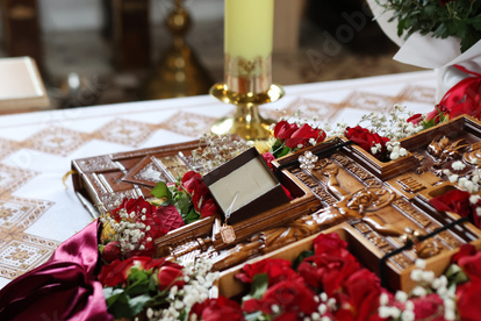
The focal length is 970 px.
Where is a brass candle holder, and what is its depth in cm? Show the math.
Location: (245, 113)
Endpoints: (214, 122), (284, 94)
Apparent size = √((284 - 214)² + (122 - 94)²) = 75 px
Real size ≈ 10.2 cm
Depth = focal length · real size / apparent size = 970 · 10.2 / 75 = 131.9 cm
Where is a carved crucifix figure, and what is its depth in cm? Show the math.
Location: (318, 220)
Endpoints: (216, 259), (395, 194)
Apparent size = √((395 - 216)² + (259 - 194)²) = 190 px
Real size ≈ 18.6 cm
Depth = focal length · real size / apparent size = 970 · 18.6 / 190 = 95.0 cm
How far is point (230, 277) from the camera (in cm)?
90.7
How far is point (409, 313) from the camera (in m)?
0.829
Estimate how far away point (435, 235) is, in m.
0.903
